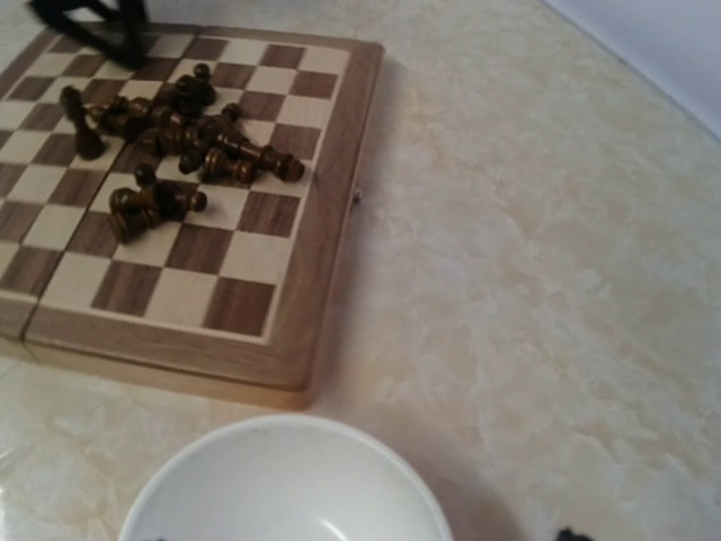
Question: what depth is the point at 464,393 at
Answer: about 27.9 cm

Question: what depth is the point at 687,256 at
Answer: about 34.0 cm

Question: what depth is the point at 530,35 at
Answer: about 49.1 cm

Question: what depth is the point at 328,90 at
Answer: about 38.4 cm

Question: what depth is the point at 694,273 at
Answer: about 33.2 cm

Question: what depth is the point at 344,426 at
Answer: about 21.0 cm

